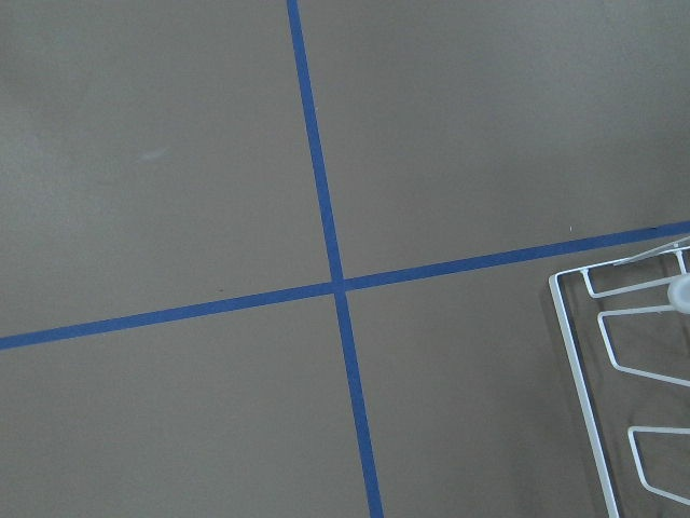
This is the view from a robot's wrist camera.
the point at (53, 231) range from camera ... 43.3cm
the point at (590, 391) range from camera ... 39.4cm
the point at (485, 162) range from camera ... 43.2cm
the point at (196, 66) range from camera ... 45.5cm
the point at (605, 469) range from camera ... 37.8cm
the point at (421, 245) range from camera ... 42.1cm
